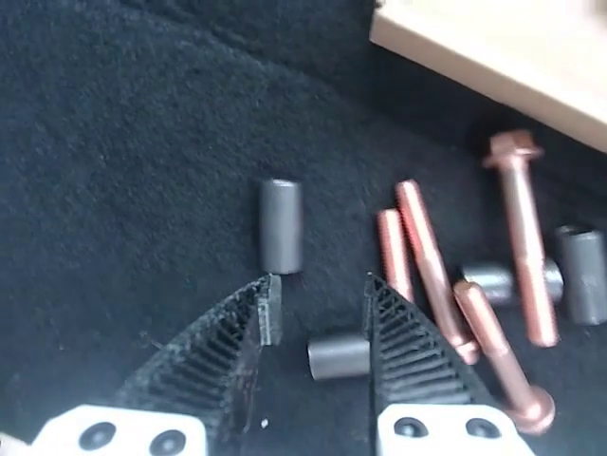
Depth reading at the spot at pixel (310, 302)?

7in

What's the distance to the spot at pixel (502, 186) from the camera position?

6in

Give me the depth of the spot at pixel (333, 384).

8in

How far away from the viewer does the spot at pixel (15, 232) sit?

8in

